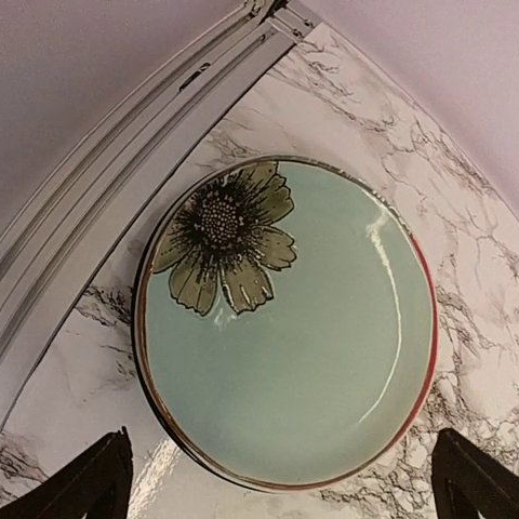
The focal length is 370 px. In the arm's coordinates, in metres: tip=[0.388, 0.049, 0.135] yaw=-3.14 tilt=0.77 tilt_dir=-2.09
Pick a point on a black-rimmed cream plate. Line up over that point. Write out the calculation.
Black-rimmed cream plate: pixel (285, 307)
Going straight down, the gripper lands at: (204, 408)
Gap right in the image ≈ 0.052 m
Gap up in the image ≈ 0.054 m
Image right, in the arm's axes = (cos(yaw), sin(yaw)) = (cos(-3.14), sin(-3.14)) = (-1.000, -0.002)
Image up, in the arm's axes = (-sin(yaw), cos(yaw)) = (0.002, -1.000)
Move = gap right × image right + gap up × image up = 0.052 × (-1.000, -0.002) + 0.054 × (0.002, -1.000) = (-0.052, -0.054) m
Goal = tip + move = (0.388, 0.049) + (-0.052, -0.054) = (0.336, -0.005) m
Distance to move = √((-0.052)² + (-0.054)²) = 0.075 m
Lined up before the move (within 0.02 m)? 0.075 ≥ 0.02, so no
